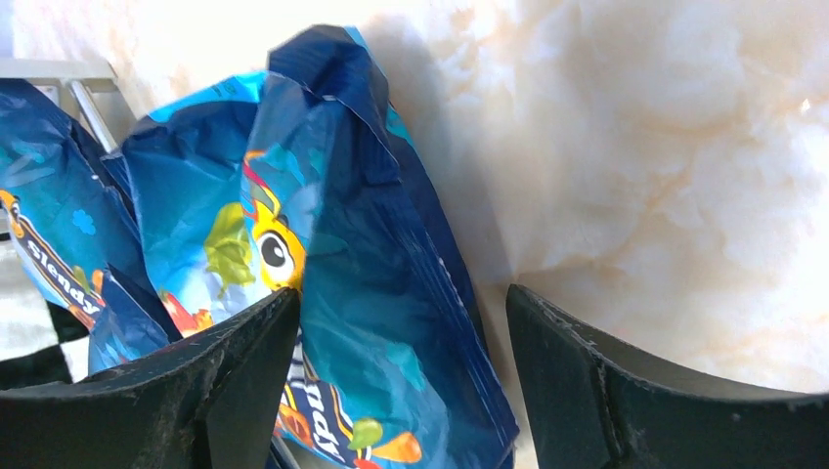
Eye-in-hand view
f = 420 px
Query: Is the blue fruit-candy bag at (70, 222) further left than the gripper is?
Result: Yes
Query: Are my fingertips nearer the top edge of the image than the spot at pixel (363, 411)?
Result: Yes.
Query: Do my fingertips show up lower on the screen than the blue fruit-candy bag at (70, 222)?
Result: Yes.
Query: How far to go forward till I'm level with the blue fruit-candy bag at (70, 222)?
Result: 9.5 centimetres.
